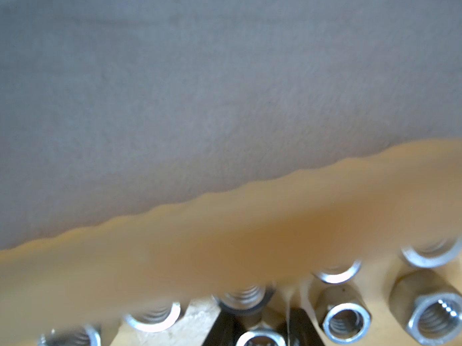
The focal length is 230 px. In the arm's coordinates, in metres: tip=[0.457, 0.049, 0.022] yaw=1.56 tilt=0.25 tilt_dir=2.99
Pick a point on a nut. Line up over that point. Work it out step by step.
Nut: pixel (260, 334)
Spot straight below the gripper: (264, 324)
Error right in the image ≈ -0.002 m
Error up in the image ≈ 0.004 m
Image right, in the arm's axes = (cos(yaw), sin(yaw)) = (cos(1.56), sin(1.56)) = (0.011, 1.000)
Image up, in the arm's axes = (-sin(yaw), cos(yaw)) = (-1.000, 0.011)
Move = error right × image right + error up × image up = -0.002 × (0.011, 1.000) + 0.004 × (-1.000, 0.011) = (-0.004, -0.002) m
Goal = tip + move = (0.457, 0.049) + (-0.004, -0.002) = (0.453, 0.047) m
Length of the move = √((-0.004)² + (-0.002)²) = 0.004 m
Lined up before the move (within 0.02 m)? 0.004 < 0.02, so yes
